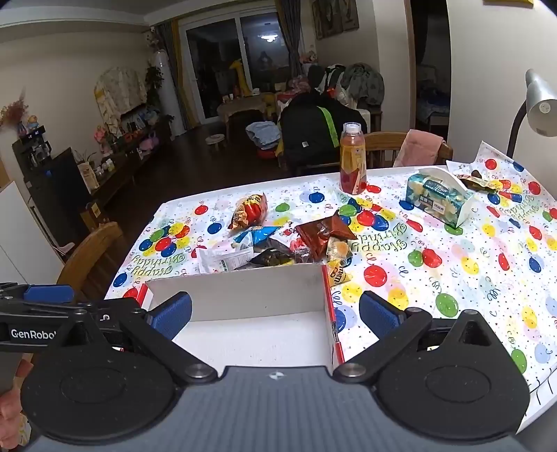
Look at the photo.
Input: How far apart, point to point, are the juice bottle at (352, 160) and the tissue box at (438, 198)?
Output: 0.233 m
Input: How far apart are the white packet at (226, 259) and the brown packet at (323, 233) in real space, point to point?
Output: 0.194 m
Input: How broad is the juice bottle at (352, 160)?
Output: 0.067 m
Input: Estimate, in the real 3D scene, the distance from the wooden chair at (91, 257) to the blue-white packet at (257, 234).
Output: 0.551 m
